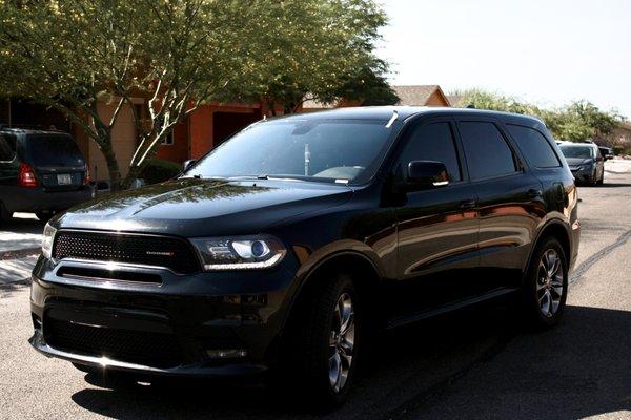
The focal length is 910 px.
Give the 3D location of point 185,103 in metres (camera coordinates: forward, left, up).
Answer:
(20.30, 2.90, 2.38)

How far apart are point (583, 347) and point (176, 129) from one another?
1097 inches

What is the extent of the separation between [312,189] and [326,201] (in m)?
0.25

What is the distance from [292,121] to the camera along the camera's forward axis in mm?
6734

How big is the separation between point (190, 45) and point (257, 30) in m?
1.36

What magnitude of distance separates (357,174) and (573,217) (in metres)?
3.25

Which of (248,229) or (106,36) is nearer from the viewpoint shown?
(248,229)

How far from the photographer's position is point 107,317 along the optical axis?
188 inches

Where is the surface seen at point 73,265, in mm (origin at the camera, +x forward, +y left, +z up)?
(4980, 1327, -302)

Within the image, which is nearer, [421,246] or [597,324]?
[421,246]

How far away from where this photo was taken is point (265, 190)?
546 cm

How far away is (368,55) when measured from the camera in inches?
1492

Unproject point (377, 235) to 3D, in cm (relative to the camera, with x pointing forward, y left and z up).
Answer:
(548, -37, -16)

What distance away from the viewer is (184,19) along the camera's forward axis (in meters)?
17.5

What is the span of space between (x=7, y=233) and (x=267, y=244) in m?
11.3

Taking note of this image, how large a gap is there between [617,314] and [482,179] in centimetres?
238

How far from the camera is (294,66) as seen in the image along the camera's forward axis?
2195 centimetres

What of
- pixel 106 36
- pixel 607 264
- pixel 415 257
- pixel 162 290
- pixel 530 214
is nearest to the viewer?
pixel 162 290

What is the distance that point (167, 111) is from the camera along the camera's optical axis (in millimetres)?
20375

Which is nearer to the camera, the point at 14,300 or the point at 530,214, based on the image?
the point at 530,214

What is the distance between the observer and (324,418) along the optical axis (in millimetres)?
5020

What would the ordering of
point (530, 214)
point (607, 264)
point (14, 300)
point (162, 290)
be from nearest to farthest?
point (162, 290) < point (530, 214) < point (14, 300) < point (607, 264)

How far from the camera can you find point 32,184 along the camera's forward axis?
1566 centimetres
